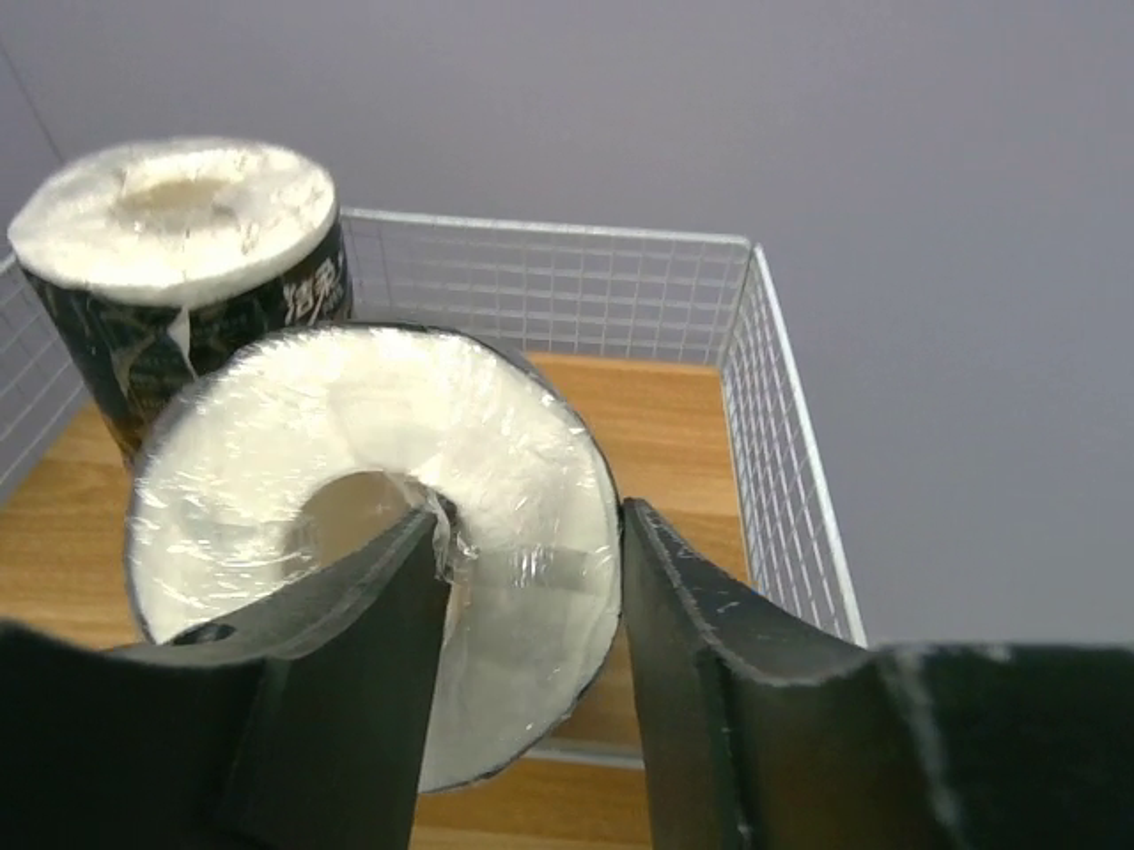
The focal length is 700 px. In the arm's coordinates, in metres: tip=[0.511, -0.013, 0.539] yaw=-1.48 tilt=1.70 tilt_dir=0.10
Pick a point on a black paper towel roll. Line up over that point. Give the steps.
Black paper towel roll: pixel (514, 461)
Where the gripper would land: (537, 511)
Offset right in the image ≈ -0.005 m
Offset up in the image ≈ -0.006 m, ignoring height (the point only appears above the landing spot because of the viewpoint)
Image right, in the arm's axes = (cos(yaw), sin(yaw)) = (cos(-1.48), sin(-1.48)) = (0.091, -0.996)
Image up, in the arm's axes = (-sin(yaw), cos(yaw)) = (0.996, 0.091)
Move = offset right × image right + offset up × image up = -0.005 × (0.091, -0.996) + (-0.006) × (0.996, 0.091) = (-0.006, 0.004) m
Target = tip + move = (0.511, -0.013) + (-0.006, 0.004) = (0.505, -0.009) m
Distance to move = √((-0.006)² + 0.004²) = 0.007 m
Lined up before moving (within 0.02 m)? 0.007 < 0.02, so yes
